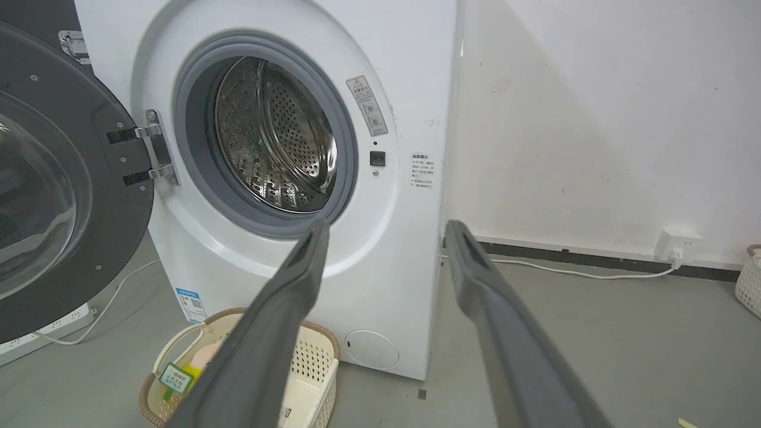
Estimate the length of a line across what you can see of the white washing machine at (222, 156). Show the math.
Physical size: about 55.6 cm
Endpoints: (61, 131), (441, 190)
Apparent size = sqrt((441 - 61)^2 + (190 - 131)^2) = 385 px
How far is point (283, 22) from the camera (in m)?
0.375
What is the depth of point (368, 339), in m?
0.569
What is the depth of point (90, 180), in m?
0.439
